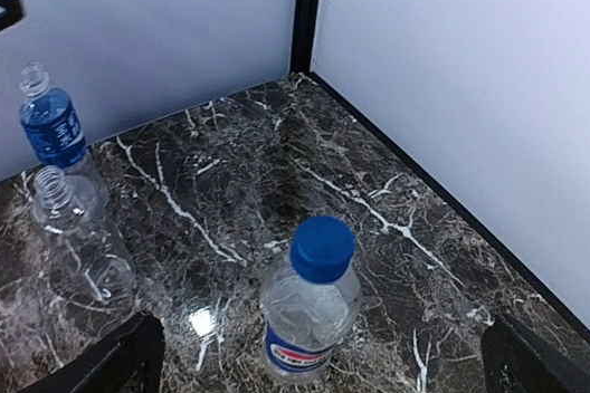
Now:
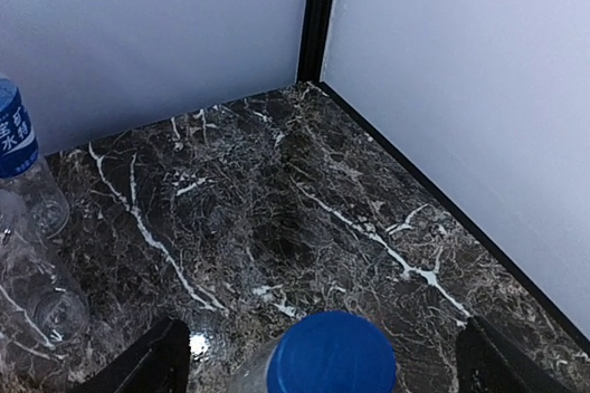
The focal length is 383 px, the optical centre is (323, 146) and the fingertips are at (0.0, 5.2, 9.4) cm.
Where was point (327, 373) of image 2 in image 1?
[321, 243]
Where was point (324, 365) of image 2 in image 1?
[318, 241]
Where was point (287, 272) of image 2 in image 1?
[291, 230]
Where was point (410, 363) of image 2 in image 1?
[390, 297]
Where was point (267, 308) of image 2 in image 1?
[276, 258]
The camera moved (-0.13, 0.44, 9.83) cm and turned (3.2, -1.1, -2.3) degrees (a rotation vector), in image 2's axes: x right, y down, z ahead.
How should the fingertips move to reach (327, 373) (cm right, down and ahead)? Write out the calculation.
Match in image 1: (321, 243)
Lens distortion: too large to triangulate
Estimated depth ~ 7.7 cm
Right of the camera ~ 0.1 cm
Down from the camera ~ 5.2 cm
From the fingertips = (right, down, depth) - fingertips = (0.1, 5.2, 7.7) - (0.0, 5.2, 9.4) = (0.1, 0.0, -1.7) cm
Would the fingertips close on that exact spot? yes
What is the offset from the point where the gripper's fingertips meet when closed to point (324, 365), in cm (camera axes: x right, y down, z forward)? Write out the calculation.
Match in image 1: (318, 241)
Lens distortion: too large to triangulate
Estimated depth ~ 7.8 cm
Right of the camera ~ 0.0 cm
Down from the camera ~ 5.0 cm
From the fingertips = (right, down, depth) - fingertips = (0.0, 5.0, 7.8) - (0.0, 5.2, 9.4) = (0.0, -0.2, -1.6) cm
Would the fingertips close on that exact spot? yes
